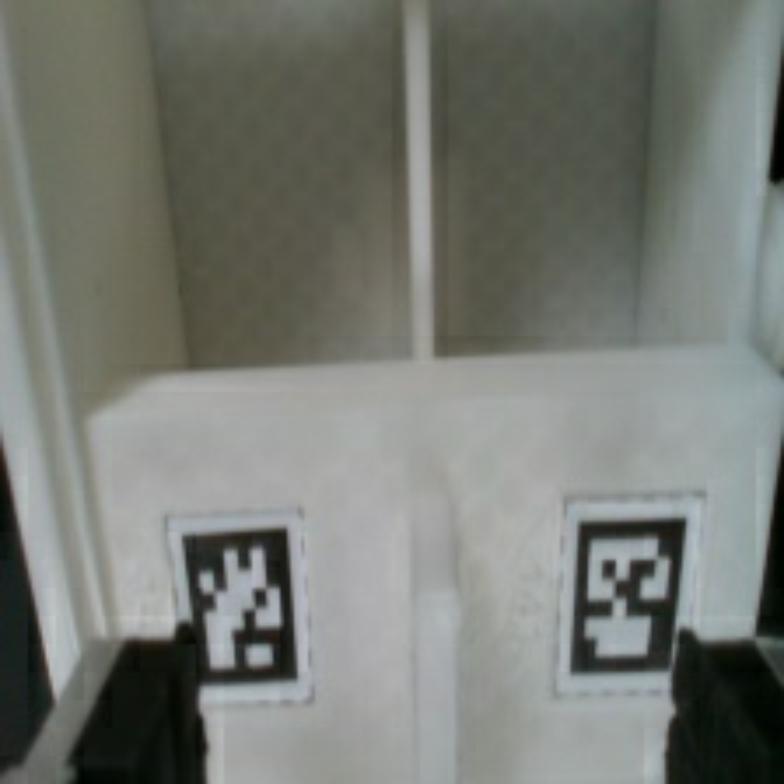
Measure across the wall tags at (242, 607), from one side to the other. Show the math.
Real span ≈ 2.3 cm
Opposite edges: (180, 611), (306, 604)
Span in the image = √((306 - 180)² + (611 - 604)²) = 126 px
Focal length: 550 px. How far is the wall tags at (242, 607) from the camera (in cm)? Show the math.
Depth = focal length · real span / span in the image = 550 · 2.3 / 126 = 10.0 cm
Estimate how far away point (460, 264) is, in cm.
14.4
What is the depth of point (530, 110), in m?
0.14
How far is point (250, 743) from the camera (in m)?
0.11
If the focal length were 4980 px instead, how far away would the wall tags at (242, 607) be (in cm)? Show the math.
Depth = focal length · real span / span in the image = 4980 · 2.3 / 126 = 90.9 cm
